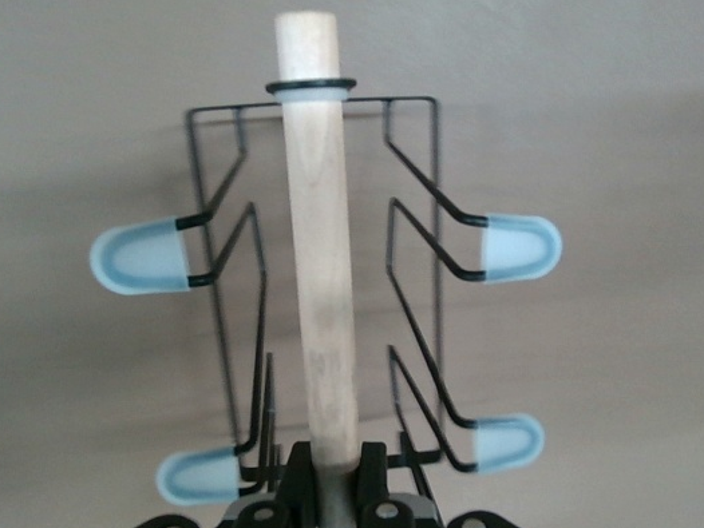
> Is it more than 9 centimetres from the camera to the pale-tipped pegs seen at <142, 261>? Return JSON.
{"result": true}
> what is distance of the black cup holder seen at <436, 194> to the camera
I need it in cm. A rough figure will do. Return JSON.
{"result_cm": 35}
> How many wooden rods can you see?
There is one wooden rod.
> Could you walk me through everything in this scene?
A pale wooden rod stands upright in the middle, with a black wire frame behind it whose bent arms end in light blue translucent caps. Black gripper parts show at the bottom edge, and the background is a plain grey surface with soft shadows.
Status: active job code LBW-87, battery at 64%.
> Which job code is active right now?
The active job code is LBW-87.
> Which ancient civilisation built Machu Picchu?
The Inca
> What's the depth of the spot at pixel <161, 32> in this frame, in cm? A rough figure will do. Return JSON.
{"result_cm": 32}
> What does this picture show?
It shows a black wire rack with blue-capped arms and a pale wooden rod running up the middle, against a plain grey background.
